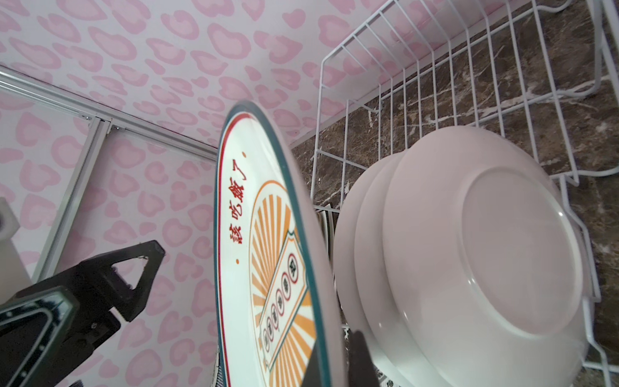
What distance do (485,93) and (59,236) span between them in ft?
2.74

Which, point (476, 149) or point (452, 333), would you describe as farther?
point (476, 149)

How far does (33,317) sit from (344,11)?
456 millimetres

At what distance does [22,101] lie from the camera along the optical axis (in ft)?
2.19

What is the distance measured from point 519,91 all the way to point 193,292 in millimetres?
823

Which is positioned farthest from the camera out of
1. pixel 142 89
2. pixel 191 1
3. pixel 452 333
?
pixel 142 89

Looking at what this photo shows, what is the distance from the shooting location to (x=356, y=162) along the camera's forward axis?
51.0 cm

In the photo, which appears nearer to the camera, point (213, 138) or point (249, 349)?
point (249, 349)

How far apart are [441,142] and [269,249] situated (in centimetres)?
14.7

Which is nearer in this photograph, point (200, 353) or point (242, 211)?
point (242, 211)

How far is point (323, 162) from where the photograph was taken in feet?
1.98

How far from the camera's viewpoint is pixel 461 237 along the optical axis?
17.1 cm

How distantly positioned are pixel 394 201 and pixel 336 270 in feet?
0.23

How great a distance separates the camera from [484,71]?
0.34 metres

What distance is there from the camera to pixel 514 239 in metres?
0.18

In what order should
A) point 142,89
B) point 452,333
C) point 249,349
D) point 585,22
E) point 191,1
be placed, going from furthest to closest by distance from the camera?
point 142,89 > point 191,1 > point 585,22 > point 249,349 > point 452,333

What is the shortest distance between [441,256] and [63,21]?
688mm

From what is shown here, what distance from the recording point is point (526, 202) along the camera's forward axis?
19.3cm

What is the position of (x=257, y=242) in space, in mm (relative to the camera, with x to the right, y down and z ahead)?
(-32, 30, 185)

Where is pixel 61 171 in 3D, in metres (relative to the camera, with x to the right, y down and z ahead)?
(-0.551, -0.048, 0.684)

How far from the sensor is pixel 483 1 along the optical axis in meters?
0.36

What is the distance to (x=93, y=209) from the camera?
706 millimetres

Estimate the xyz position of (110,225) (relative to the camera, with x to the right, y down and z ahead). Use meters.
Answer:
(-0.469, 0.072, 0.719)
